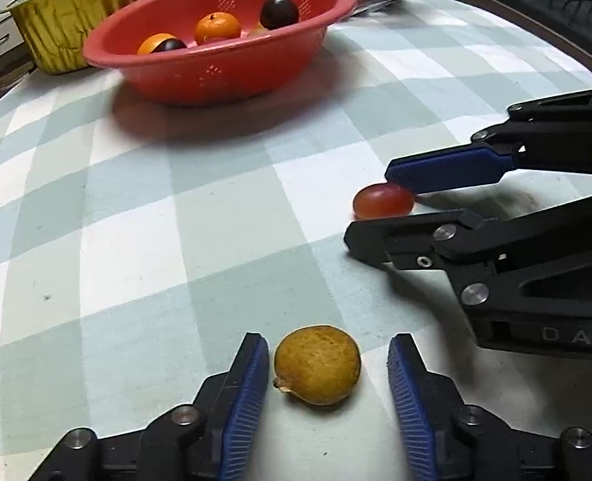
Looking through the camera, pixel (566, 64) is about 28.6 cm away.
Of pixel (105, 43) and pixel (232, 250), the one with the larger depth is pixel (105, 43).
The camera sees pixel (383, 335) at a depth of 13.2 cm.
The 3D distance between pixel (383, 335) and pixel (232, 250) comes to 7.3 cm.
